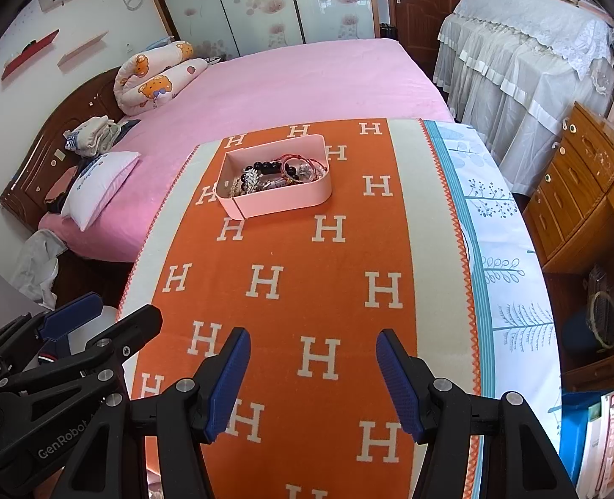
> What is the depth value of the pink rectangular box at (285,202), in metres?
It's 0.39 metres away.
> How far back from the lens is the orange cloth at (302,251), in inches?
Around 14 inches.
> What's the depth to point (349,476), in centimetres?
Depth: 20 centimetres.
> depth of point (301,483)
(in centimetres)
About 20 centimetres.
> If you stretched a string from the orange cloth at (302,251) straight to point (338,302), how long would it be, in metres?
About 0.09 metres.
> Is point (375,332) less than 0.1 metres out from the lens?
no
